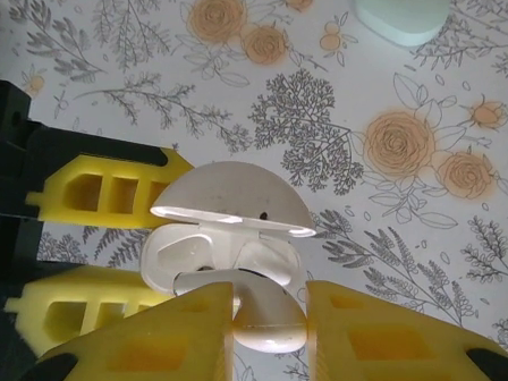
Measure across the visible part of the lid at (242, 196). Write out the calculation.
Physical span ≈ 3.8 cm
Opposite edges: (168, 188), (304, 203)
Apparent span = √((304 − 168)² + (203 − 188)²) = 137 px
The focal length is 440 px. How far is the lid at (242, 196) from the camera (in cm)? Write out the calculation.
Distance = focal length × physical span ÷ apparent span = 440 × 3.8 ÷ 137 = 12.2 cm
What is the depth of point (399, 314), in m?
0.074
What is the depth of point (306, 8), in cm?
29.5
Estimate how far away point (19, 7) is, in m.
0.336
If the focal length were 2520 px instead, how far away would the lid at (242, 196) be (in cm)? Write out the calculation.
Distance = focal length × physical span ÷ apparent span = 2520 × 3.8 ÷ 137 = 69.9 cm
